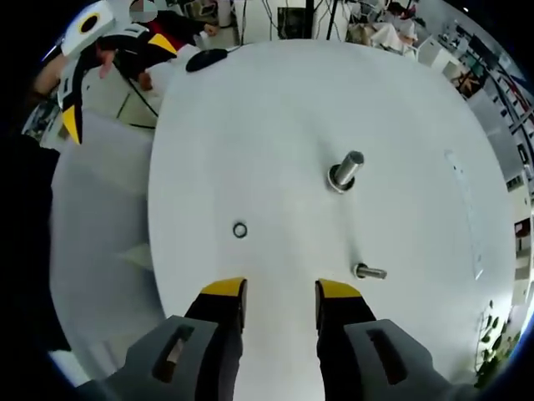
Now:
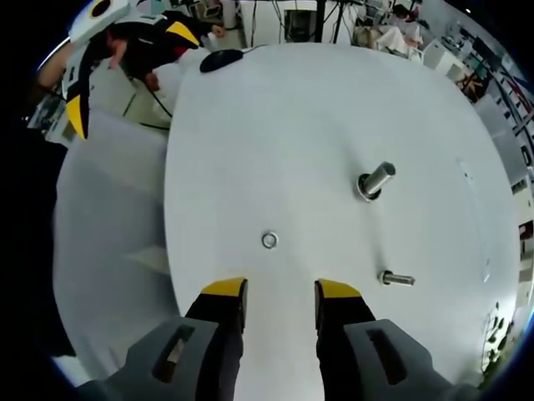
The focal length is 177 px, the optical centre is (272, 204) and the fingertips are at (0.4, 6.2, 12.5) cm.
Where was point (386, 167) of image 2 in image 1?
[353, 156]
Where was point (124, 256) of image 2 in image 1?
[114, 256]
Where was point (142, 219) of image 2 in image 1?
[130, 218]
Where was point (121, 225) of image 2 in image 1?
[111, 224]
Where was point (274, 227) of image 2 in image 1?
[246, 218]
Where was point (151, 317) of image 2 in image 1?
[138, 313]
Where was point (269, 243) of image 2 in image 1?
[240, 233]
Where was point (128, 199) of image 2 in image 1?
[117, 199]
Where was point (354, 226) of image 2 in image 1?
[325, 218]
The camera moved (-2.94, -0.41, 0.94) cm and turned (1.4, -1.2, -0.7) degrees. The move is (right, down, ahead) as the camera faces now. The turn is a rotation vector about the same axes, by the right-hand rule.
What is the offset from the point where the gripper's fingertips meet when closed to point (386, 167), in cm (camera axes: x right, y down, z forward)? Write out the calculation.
In image 1: (353, 156)
Lens distortion: too large to triangulate
Depth by eye ≈ 14.5 cm
Right of the camera ≈ 11.1 cm
Down from the camera ≈ -3.6 cm
From the fingertips = (right, down, depth) − fingertips = (11.1, -3.6, 14.5) − (0.4, 6.2, 12.5) = (10.7, -9.8, 2.0) cm
If I closed now, would that point be between the fingertips? no
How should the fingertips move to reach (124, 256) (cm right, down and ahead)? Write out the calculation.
In image 1: (114, 256)
Lens distortion: too large to triangulate
Depth by eye ≈ 16.5 cm
Right of the camera ≈ -19.5 cm
Down from the camera ≈ 6.9 cm
From the fingertips = (right, down, depth) − fingertips = (-19.5, 6.9, 16.5) − (0.4, 6.2, 12.5) = (-19.9, 0.7, 4.0) cm
If I closed now, would that point be between the fingertips? no
